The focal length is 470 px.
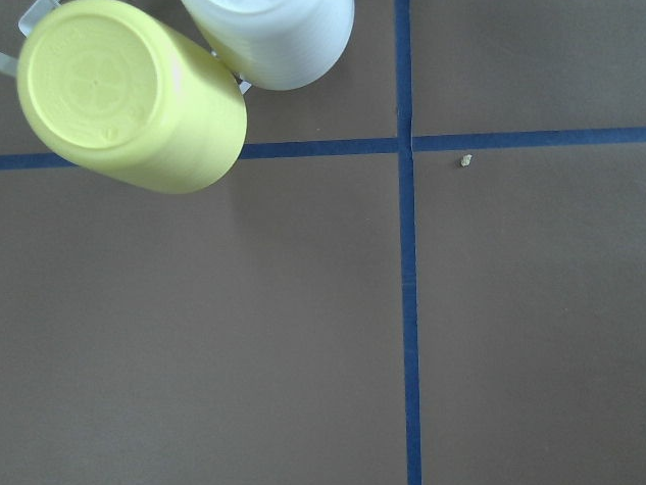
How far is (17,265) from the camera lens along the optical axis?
1.067ft

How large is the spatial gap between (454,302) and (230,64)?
0.678 ft

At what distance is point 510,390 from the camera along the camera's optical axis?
0.324 m

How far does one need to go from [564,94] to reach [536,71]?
24 mm

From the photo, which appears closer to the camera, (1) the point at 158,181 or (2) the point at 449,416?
(1) the point at 158,181

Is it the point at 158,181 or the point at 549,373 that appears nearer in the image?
the point at 158,181

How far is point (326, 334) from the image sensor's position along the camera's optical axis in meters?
0.324

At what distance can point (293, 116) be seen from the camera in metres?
0.311

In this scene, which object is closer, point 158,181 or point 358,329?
point 158,181

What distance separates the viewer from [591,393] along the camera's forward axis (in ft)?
1.060

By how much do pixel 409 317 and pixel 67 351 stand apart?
238mm

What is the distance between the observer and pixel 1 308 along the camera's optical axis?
328 mm

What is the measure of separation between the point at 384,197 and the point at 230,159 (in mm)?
122

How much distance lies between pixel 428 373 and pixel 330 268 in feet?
0.325

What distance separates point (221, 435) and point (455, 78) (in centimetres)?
28.9

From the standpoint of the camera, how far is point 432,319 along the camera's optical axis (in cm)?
32.1

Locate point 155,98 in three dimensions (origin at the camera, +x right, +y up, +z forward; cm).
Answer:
(-5.6, 4.8, 15.8)

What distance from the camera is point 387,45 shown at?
1.000 feet

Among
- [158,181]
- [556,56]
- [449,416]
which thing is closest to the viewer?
[158,181]

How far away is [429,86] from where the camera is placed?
1.006ft

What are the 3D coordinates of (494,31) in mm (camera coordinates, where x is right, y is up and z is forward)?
(109, 134, 302)

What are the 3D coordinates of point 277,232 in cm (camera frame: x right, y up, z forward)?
(-3.1, 0.7, 31.8)

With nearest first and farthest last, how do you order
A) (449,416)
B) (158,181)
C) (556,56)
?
(158,181), (556,56), (449,416)
